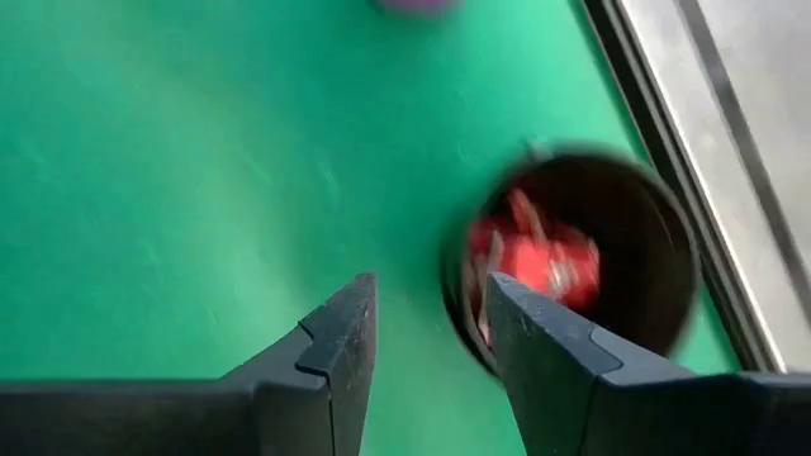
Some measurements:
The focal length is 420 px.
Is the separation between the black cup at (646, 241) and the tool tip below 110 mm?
No
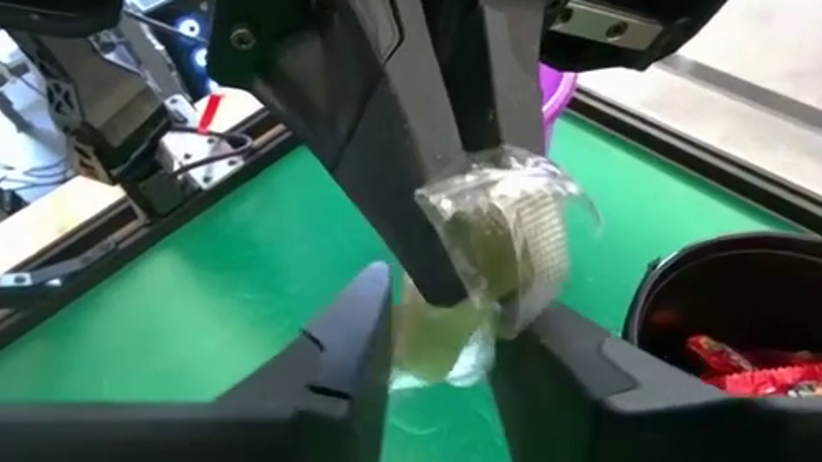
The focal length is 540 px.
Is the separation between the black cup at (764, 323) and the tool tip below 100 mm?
No
